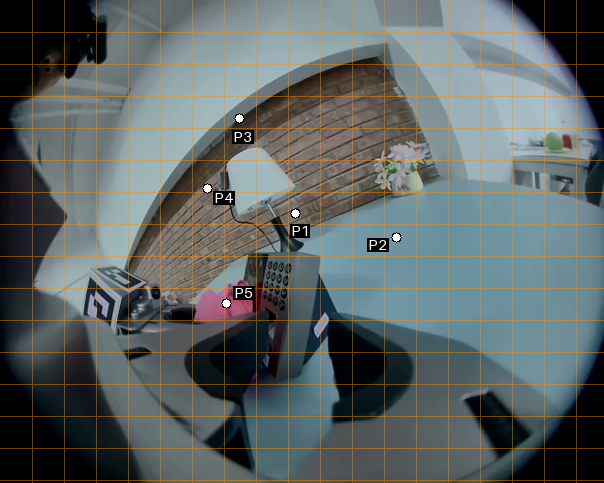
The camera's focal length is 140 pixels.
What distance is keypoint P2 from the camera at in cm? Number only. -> 26.2
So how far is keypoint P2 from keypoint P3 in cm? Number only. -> 80.5
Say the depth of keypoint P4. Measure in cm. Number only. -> 73.6
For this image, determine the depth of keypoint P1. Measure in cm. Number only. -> 70.3
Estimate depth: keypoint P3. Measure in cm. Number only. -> 52.5
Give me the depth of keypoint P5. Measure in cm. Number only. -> 14.5
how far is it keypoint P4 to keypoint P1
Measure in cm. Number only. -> 56.8
